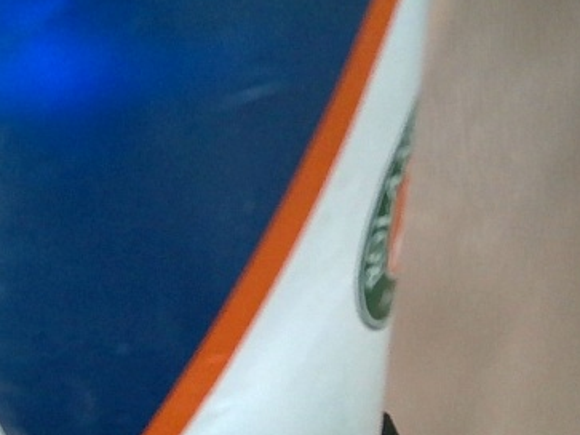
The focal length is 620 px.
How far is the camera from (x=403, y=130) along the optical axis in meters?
0.073

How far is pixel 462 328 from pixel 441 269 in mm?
29

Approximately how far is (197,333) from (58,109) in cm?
2.8

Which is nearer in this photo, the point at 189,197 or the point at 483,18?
the point at 189,197

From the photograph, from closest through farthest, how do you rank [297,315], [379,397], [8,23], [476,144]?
[8,23] < [297,315] < [379,397] < [476,144]

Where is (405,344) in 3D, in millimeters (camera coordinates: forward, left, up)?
(299, -54, -61)

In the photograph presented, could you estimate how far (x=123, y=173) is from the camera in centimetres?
5.7

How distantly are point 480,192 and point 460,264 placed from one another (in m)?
0.036

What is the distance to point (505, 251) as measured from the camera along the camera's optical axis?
295 mm

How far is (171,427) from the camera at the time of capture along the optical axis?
7.2 centimetres

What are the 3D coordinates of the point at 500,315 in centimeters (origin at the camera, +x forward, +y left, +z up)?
(29.1, -9.6, -4.5)

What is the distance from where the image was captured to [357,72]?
6.3cm

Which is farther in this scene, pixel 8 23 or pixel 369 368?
pixel 369 368

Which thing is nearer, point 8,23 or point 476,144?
point 8,23

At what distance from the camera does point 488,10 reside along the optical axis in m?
0.320

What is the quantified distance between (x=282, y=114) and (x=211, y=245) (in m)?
0.015

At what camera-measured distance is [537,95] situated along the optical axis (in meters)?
0.306

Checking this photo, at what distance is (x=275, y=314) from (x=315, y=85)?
2.6cm

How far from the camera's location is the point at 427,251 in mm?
304

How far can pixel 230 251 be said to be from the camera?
0.064m

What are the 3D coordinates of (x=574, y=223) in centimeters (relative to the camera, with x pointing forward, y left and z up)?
(29.1, -12.9, -0.3)

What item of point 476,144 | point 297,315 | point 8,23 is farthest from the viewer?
point 476,144

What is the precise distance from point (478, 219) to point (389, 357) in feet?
0.257
